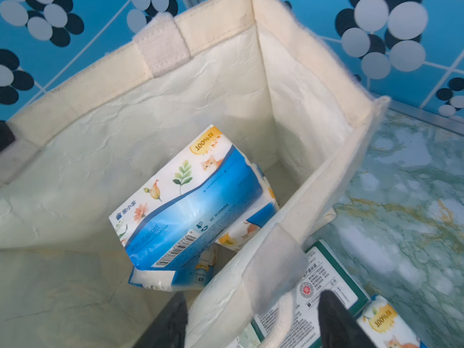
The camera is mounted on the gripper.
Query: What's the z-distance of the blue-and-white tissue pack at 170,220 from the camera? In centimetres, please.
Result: 20.8 cm.
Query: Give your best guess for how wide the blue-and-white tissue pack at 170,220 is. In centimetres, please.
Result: 8.6 cm.
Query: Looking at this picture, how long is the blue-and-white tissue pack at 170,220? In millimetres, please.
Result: 132 mm.
